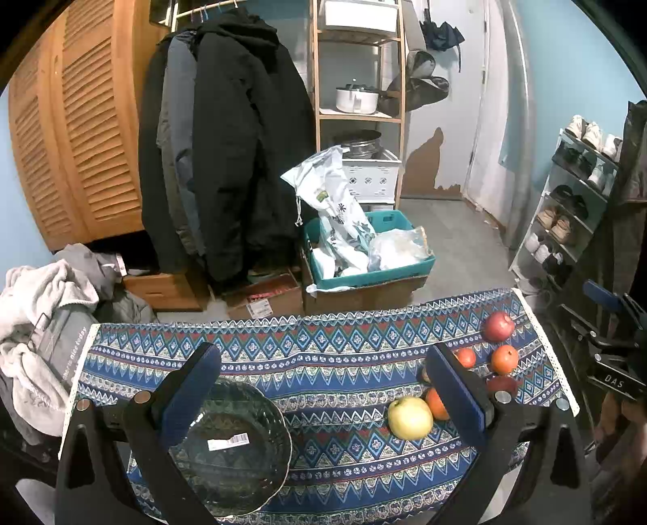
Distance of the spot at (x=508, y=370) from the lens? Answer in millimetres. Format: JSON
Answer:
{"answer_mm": 367}
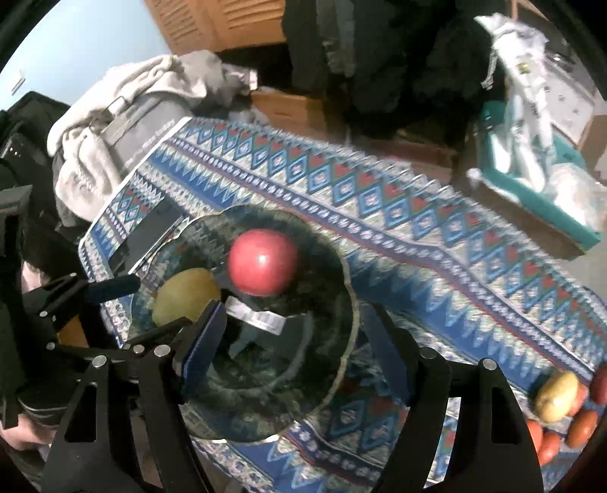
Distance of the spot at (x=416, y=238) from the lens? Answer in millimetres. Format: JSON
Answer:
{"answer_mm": 225}
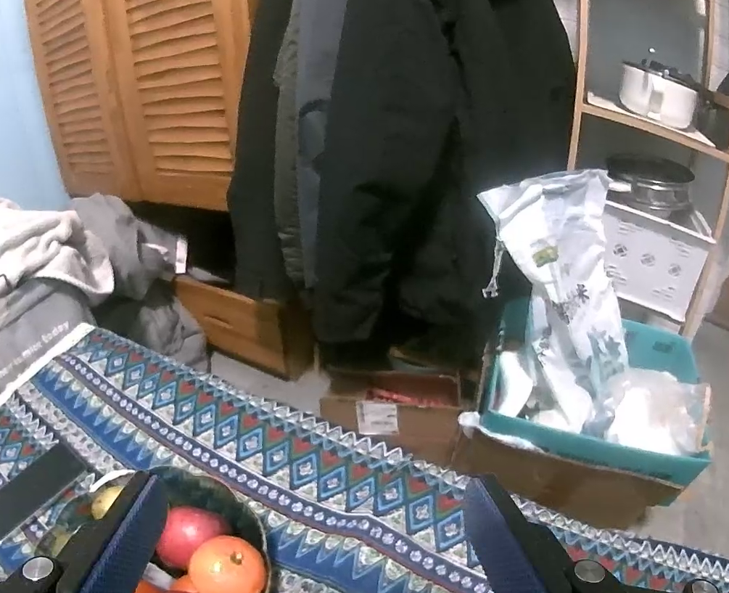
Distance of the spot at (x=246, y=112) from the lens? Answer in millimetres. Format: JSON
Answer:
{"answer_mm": 657}
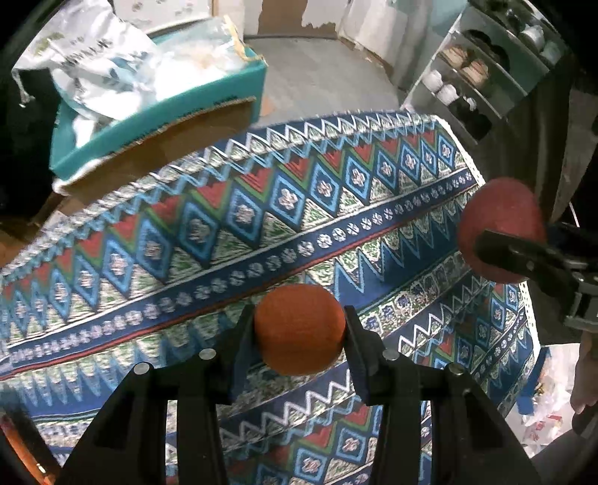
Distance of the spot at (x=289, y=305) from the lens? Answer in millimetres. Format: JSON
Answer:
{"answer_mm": 96}
